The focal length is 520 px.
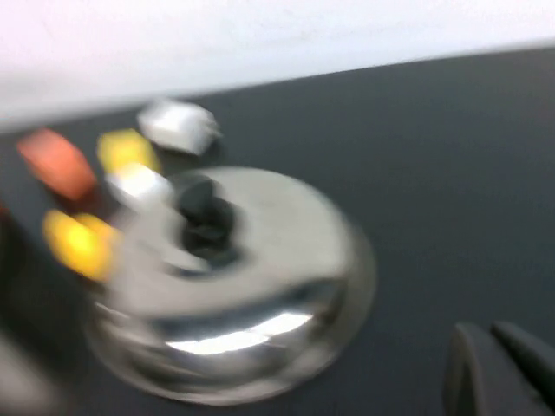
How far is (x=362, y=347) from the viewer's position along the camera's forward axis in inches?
13.40

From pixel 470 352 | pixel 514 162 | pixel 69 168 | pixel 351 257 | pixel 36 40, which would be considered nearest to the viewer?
pixel 470 352

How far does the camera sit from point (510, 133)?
495 mm

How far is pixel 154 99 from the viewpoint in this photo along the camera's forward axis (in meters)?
0.708

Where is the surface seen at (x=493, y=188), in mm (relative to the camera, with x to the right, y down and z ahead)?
(180, -25, 437)

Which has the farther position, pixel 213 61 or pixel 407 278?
pixel 213 61

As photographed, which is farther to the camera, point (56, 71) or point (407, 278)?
point (56, 71)

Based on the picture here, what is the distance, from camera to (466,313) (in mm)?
346

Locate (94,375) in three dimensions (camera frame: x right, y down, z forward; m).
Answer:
(-0.124, 0.108, 0.364)

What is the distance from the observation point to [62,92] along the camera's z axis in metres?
0.708

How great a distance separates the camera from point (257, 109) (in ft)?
2.015

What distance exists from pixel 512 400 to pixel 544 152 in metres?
0.437

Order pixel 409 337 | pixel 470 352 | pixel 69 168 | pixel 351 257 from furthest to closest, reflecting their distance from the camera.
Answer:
pixel 69 168 → pixel 351 257 → pixel 409 337 → pixel 470 352

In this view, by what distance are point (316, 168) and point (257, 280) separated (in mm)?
170

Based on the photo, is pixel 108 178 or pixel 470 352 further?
pixel 108 178

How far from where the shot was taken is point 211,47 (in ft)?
2.182

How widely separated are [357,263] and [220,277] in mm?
103

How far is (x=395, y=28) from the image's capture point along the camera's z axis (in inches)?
25.45

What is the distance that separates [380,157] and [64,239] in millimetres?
290

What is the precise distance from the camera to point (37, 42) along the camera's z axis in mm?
665

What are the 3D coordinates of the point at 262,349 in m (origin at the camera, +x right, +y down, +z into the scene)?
(-0.009, 0.084, 0.340)

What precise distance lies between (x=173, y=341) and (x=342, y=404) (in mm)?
118

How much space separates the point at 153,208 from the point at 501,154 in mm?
309
